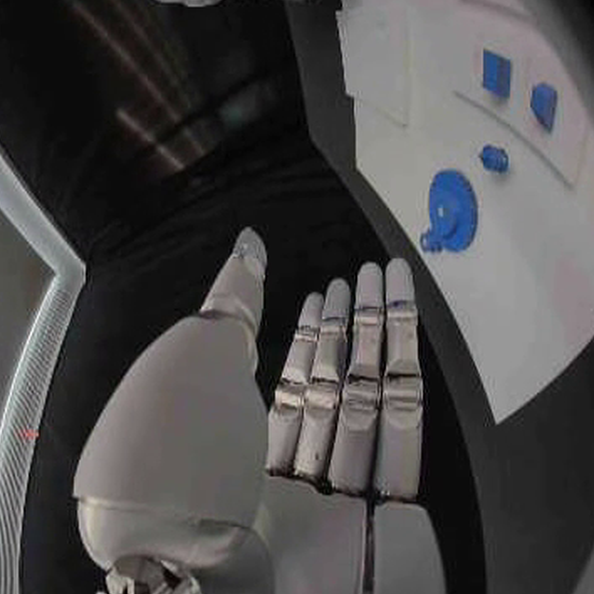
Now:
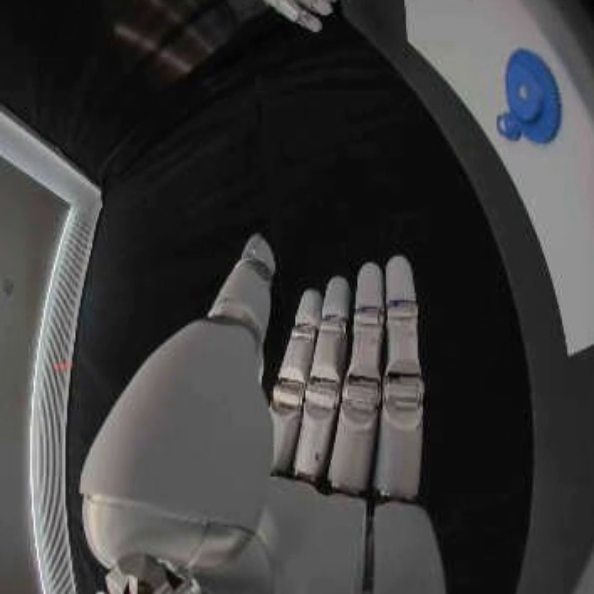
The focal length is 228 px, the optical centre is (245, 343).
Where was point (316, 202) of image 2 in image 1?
[282, 304]
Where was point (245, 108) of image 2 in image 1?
[224, 212]
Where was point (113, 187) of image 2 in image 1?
[98, 265]
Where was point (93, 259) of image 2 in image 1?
[70, 332]
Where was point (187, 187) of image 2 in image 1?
[166, 280]
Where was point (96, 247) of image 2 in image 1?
[74, 321]
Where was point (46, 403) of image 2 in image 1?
[7, 467]
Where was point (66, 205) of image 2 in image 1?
[51, 272]
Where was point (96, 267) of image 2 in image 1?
[72, 341]
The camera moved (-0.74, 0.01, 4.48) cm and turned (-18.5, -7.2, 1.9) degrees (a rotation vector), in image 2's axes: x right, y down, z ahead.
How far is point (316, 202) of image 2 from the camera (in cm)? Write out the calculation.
In image 1: (282, 304)
Lens distortion: too large to triangulate
Estimated depth: about 64.2 cm
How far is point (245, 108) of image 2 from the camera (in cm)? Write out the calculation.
In image 1: (224, 212)
Lens distortion: too large to triangulate
Estimated depth: about 84.9 cm
